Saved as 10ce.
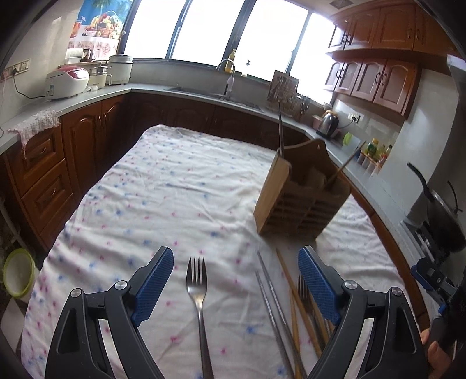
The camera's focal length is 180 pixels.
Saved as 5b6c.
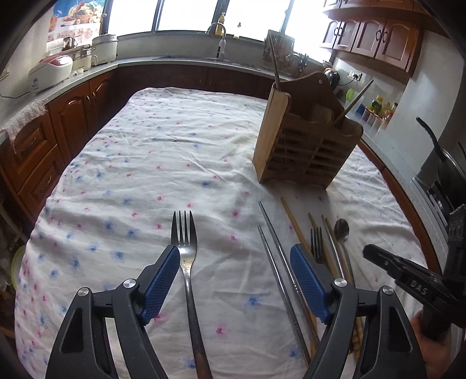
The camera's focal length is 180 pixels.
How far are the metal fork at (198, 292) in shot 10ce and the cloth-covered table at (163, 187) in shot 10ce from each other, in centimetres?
22.2 centimeters.
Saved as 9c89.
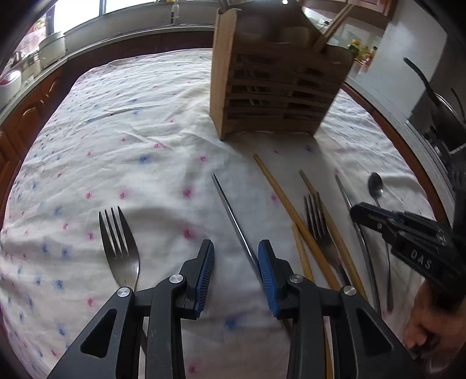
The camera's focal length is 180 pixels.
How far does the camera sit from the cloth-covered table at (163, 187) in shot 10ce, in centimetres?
34.2 centimeters.
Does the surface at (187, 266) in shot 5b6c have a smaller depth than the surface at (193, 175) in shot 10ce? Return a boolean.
True
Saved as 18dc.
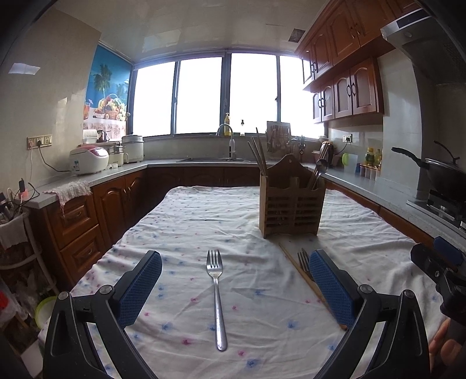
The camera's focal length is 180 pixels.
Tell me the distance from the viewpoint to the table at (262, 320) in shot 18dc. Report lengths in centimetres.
18.7 centimeters.
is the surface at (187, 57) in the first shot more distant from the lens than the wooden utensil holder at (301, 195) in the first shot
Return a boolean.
True
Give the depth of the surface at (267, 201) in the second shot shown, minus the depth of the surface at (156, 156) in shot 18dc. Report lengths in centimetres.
-180.2 centimeters.
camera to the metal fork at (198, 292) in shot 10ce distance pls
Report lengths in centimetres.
20.6 centimeters.
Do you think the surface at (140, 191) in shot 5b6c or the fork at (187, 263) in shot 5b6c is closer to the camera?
The fork at (187, 263) in shot 5b6c.
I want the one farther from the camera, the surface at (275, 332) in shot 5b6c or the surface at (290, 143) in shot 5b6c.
The surface at (290, 143) in shot 5b6c.
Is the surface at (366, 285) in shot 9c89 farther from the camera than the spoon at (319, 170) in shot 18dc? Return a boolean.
False
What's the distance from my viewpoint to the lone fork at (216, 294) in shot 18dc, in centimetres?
23.0 centimeters.
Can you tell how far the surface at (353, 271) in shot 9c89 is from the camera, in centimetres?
12.8 centimeters.
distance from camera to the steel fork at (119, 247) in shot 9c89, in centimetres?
10.9 centimeters.
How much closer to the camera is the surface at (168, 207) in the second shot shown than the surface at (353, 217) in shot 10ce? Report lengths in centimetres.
28.1 centimeters.
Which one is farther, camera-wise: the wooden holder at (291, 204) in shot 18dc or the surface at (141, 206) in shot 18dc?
The surface at (141, 206) in shot 18dc.
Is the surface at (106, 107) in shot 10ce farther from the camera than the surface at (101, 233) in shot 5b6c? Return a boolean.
True
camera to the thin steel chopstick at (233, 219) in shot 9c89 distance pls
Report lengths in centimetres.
14.1 centimeters.
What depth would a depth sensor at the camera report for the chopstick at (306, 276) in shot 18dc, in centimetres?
26.2 centimeters.
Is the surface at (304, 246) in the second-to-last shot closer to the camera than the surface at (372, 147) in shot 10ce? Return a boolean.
True
